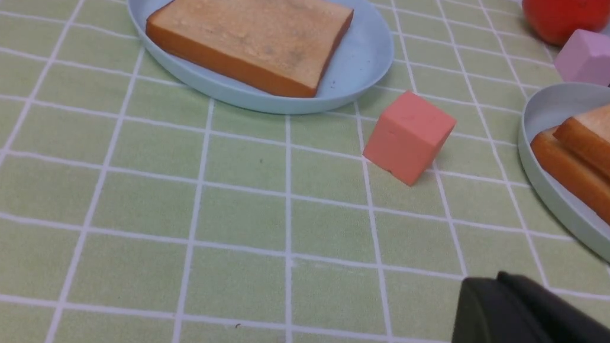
<question>Of the spot at pixel (219, 129) and the spot at pixel (489, 100), which one is farther from the camera? Answer in a sentence.</question>
<answer>The spot at pixel (489, 100) is the more distant one.</answer>
<question>The spot at pixel (269, 200): how much farther than the spot at pixel (336, 308) (centimetres)? Tell me briefly.</question>
<answer>Something like 3.9 cm.</answer>
<question>Which is nearest the camera out of the spot at pixel (206, 151) and the spot at pixel (157, 222)? Answer in a sentence.</question>
<answer>The spot at pixel (157, 222) sits closer.</answer>
<question>Estimate the distance between the camera and the spot at pixel (28, 157). (Unit: centimetres) Tell me briefly.</question>
<answer>26.6 cm.</answer>
<question>For the log: distance between the spot at pixel (489, 100) and the spot at pixel (206, 151) (centimetres)? Answer in a sentence.</question>
<answer>I'd say 24.7 cm.</answer>
<question>Give me the direct distance from the spot at pixel (28, 157) to the spot at pixel (269, 200). (Unit: centimetres) Tell me briefly.</question>
<answer>Looks like 12.4 cm.</answer>
